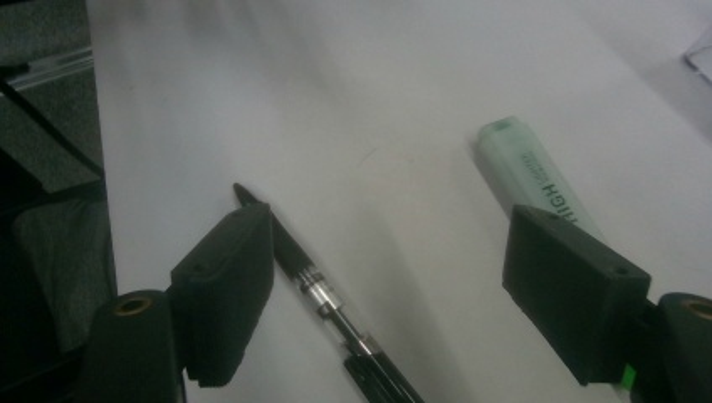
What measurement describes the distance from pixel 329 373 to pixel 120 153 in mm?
150

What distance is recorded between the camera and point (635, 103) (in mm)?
193

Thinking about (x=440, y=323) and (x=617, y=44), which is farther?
(x=617, y=44)

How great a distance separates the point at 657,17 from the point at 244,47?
9.77 inches

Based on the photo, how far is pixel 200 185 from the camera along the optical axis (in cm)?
17.7

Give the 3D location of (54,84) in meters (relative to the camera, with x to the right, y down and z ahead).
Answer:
(-0.872, -0.338, 1.050)

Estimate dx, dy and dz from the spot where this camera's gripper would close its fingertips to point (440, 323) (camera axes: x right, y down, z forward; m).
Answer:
(0.026, 0.043, 0.036)

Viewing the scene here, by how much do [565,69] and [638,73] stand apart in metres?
0.04

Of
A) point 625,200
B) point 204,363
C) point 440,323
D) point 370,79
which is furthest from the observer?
point 370,79

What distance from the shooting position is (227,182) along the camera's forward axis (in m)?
0.18

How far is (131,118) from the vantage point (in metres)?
0.20

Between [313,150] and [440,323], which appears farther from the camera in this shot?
[313,150]

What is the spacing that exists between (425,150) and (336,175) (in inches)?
1.82

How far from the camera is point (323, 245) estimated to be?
163 millimetres

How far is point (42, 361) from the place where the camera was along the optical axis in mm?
191

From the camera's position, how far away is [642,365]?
63mm

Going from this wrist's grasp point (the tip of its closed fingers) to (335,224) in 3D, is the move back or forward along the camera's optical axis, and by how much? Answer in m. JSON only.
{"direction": "forward", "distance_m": 0.055}

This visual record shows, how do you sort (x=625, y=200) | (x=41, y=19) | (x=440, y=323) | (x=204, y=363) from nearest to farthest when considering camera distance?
(x=204, y=363) → (x=440, y=323) → (x=625, y=200) → (x=41, y=19)

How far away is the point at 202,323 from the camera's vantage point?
0.212 ft

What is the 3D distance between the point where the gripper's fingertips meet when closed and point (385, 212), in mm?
57

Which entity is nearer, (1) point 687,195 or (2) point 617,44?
(1) point 687,195

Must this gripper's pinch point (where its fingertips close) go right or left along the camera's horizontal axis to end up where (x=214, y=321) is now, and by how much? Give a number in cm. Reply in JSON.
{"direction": "left", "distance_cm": 3.4}

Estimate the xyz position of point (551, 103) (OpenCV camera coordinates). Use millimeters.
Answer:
(105, -52, 194)

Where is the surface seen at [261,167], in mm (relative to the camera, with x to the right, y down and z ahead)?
(-47, -17, 180)

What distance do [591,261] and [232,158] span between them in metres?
0.16

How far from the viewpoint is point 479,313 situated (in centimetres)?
15.0

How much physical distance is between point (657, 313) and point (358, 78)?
0.17m
